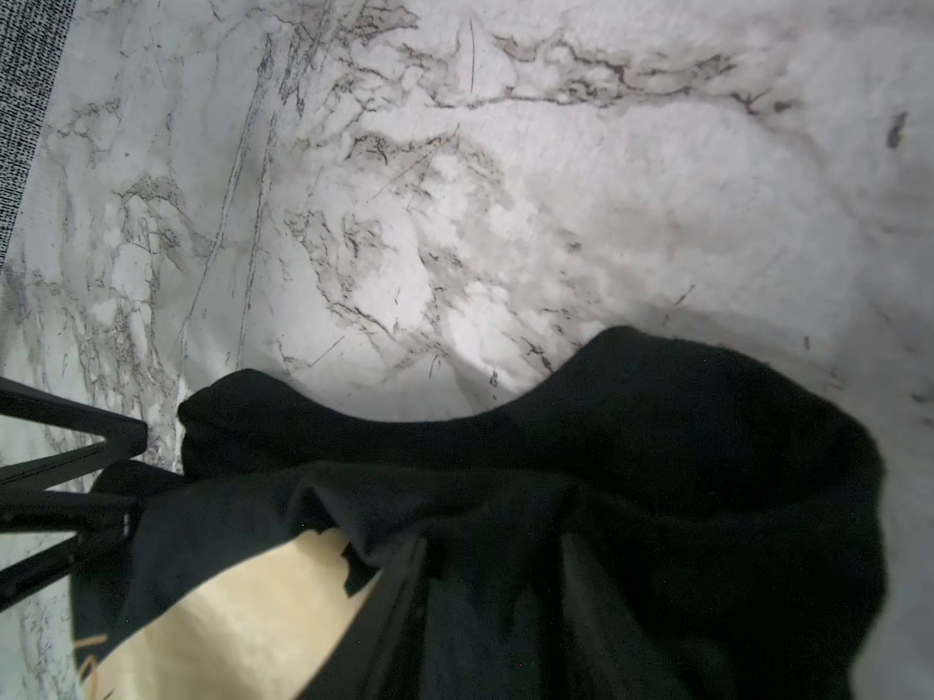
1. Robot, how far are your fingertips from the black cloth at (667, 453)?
4.9 centimeters
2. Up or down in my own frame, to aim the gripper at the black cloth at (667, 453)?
up
